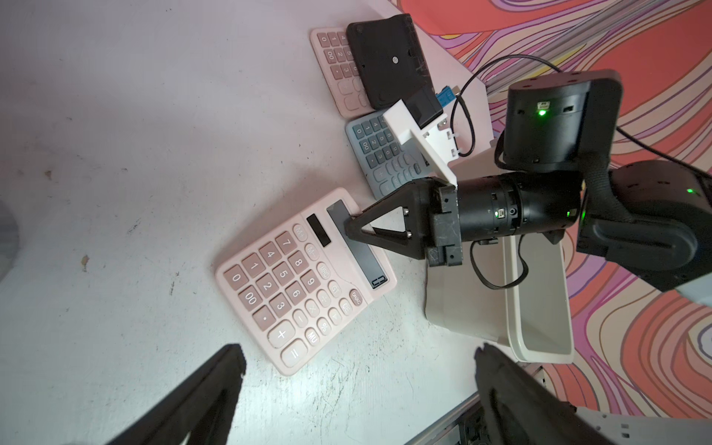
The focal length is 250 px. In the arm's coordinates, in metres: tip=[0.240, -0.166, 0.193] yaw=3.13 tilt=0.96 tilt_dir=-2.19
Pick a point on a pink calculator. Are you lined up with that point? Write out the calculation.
Pink calculator: at (302, 280)
Spot straight below the gripper: (239, 321)
Error right in the picture ~ 0.051 m
Error up in the picture ~ 0.034 m
Picture right, in the arm's axes = (cos(yaw), sin(yaw)) = (cos(3.13), sin(3.13)) = (-1.000, 0.012)
Picture up, in the arm's axes = (-sin(yaw), cos(yaw)) = (-0.012, -1.000)
Move = error right * picture right + error up * picture up = 0.051 * (-1.000, 0.012) + 0.034 * (-0.012, -1.000) = (-0.051, -0.033) m
Goal = tip + move = (0.240, -0.166) + (-0.051, -0.033) = (0.189, -0.199) m
Distance to move = sqrt((-0.051)**2 + (-0.033)**2) = 0.061 m
Lined up (within 0.02 m)? 0.061 >= 0.02, so no
